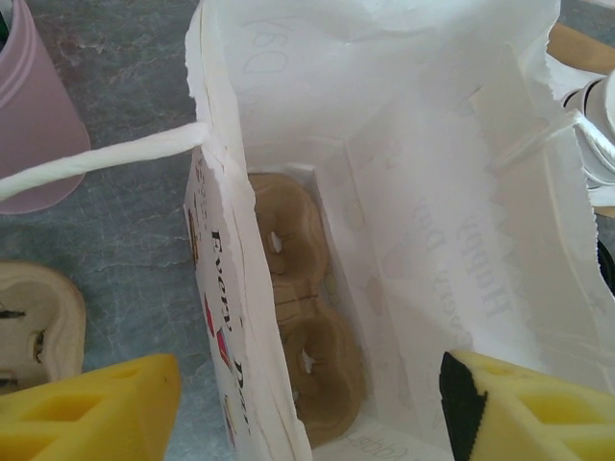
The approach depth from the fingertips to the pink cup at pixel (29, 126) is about 14.2 cm.
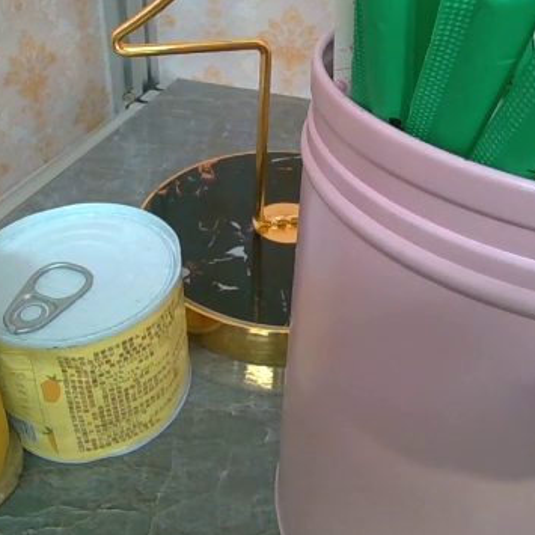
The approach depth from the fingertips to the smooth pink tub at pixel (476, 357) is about 0.8 cm.
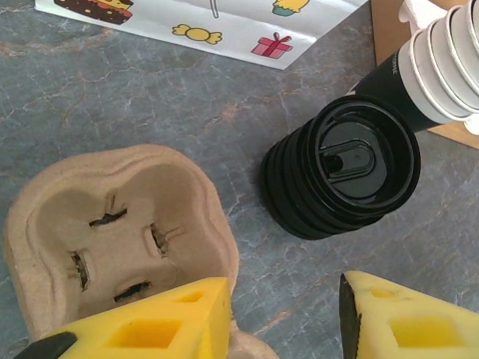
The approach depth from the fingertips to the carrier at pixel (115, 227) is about 12.0 cm.
